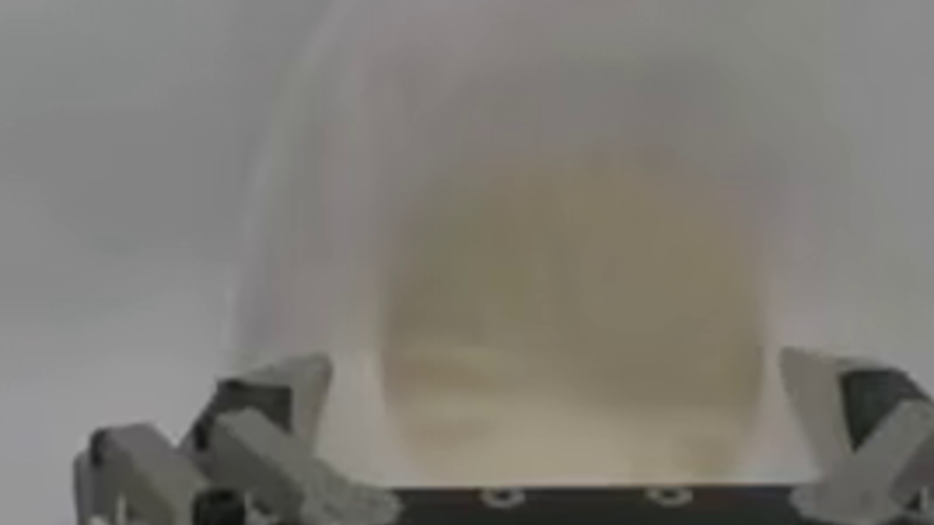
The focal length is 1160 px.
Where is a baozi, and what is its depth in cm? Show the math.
Pixel: (561, 274)
Edge pixels: (383, 316), (760, 316)
Size in pixels = 760 − 383 = 377 px
True size ≈ 8.3 cm
Depth = focal length × true size / size in pixels = 1160 × 8.3 / 377 = 25.5 cm
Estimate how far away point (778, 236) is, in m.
0.26
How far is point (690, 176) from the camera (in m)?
0.25
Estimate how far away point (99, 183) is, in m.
0.25
